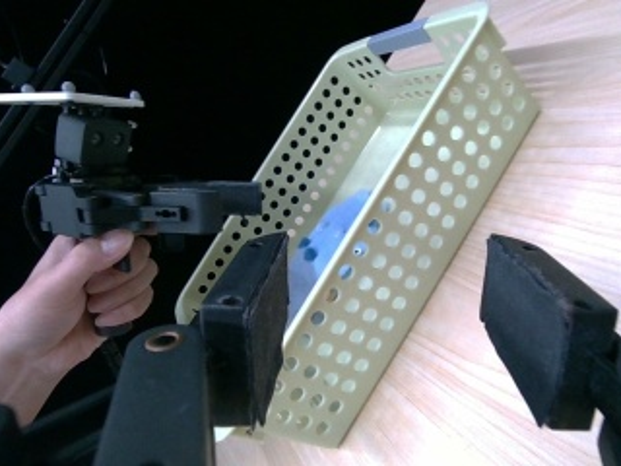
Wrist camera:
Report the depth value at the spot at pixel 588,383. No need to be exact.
approximately 7 centimeters
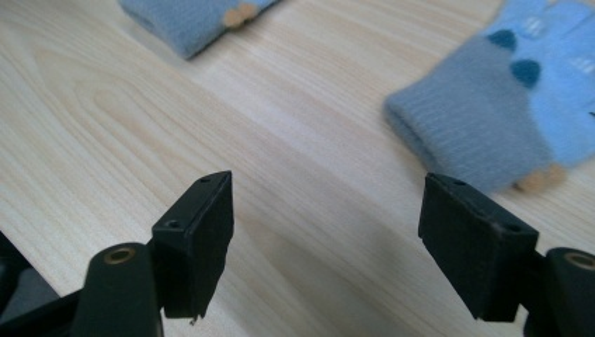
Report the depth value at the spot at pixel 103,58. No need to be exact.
approximately 17 centimeters
